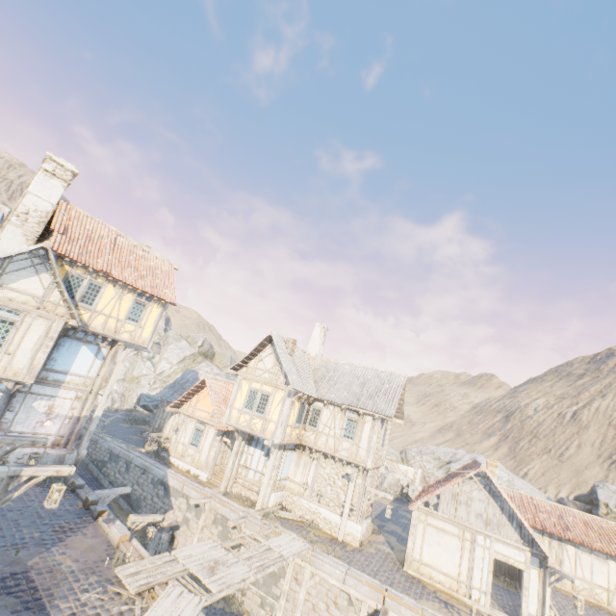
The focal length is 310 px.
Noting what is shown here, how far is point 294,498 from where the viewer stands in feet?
62.6

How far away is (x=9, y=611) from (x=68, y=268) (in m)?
13.0

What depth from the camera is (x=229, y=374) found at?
1972 inches

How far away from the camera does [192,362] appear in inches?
2041

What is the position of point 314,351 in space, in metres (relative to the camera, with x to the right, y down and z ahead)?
(0.47, 3.27, 22.98)

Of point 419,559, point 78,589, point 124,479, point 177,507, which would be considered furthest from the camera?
point 124,479

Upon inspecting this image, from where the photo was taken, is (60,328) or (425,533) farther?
(425,533)

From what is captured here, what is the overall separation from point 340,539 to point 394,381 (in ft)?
31.0

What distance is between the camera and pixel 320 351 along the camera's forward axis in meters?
23.3

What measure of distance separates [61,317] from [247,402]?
10.6 m

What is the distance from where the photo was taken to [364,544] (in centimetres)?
1747

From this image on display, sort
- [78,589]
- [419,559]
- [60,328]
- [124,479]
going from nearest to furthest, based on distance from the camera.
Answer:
[78,589], [60,328], [419,559], [124,479]

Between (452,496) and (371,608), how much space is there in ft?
21.0

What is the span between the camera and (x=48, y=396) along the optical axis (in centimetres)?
1525

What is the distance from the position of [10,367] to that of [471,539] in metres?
22.7

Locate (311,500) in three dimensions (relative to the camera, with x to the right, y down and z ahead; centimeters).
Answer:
(21, 1172, 1880)

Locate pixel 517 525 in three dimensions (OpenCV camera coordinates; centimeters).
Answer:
(987, 1023, 1452)

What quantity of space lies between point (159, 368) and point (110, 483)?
28553mm

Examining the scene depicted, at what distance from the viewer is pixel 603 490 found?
96.7 feet

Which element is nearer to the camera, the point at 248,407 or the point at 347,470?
the point at 347,470

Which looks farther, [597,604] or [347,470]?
[597,604]

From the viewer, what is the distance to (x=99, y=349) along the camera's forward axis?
55.5 ft

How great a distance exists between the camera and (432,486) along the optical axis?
1916 cm
